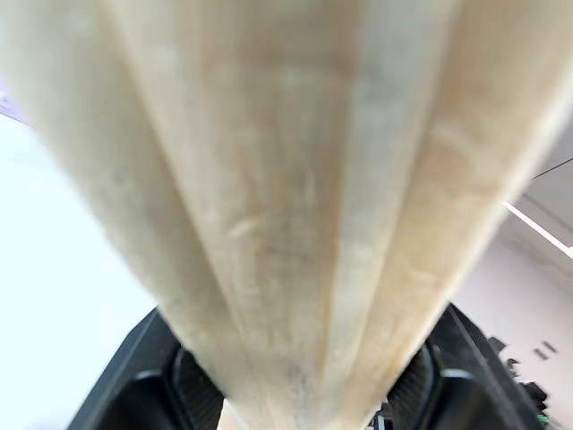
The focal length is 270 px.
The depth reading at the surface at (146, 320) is 6.2 centimetres.
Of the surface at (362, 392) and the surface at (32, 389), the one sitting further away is the surface at (32, 389).
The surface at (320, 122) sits 3.7 centimetres from the camera.
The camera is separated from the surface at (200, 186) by 4.2 centimetres.
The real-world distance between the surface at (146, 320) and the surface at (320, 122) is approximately 5.7 centimetres.
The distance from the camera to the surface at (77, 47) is 3.5 centimetres.
